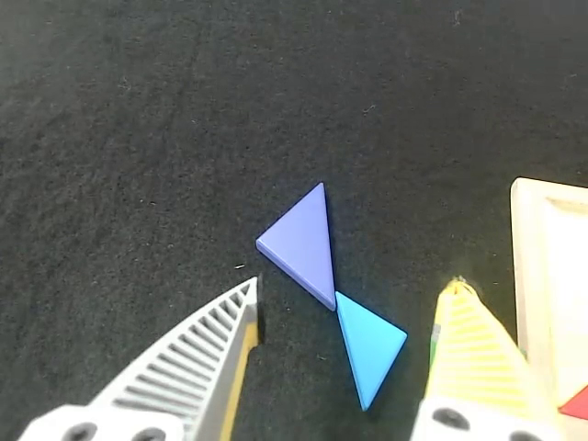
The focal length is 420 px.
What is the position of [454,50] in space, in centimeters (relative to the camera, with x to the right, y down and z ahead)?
(11.0, -10.7, 27.1)

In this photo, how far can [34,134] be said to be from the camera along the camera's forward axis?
0.797 ft

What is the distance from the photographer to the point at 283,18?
0.29m

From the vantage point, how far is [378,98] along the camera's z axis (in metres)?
0.25

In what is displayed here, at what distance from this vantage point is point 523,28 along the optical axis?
0.28 meters

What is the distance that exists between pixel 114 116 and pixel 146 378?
7.80 inches

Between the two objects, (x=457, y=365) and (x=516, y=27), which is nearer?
(x=457, y=365)

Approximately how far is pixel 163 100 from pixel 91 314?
13.2 cm

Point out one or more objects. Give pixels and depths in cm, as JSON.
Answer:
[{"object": "blue triangle", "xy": [369, 343], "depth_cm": 17.2}, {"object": "purple triangle", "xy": [302, 244], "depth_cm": 19.6}]

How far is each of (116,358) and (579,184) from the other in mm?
238

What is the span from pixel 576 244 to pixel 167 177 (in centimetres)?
20.1

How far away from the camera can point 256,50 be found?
0.910 feet

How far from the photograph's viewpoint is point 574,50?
10.46 inches

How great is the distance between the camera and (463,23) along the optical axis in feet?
0.93

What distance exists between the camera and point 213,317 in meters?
0.11

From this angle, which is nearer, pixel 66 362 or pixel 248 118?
pixel 66 362

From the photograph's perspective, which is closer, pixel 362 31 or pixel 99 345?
pixel 99 345

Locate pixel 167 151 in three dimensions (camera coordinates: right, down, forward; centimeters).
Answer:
(-6.5, -3.6, 23.4)
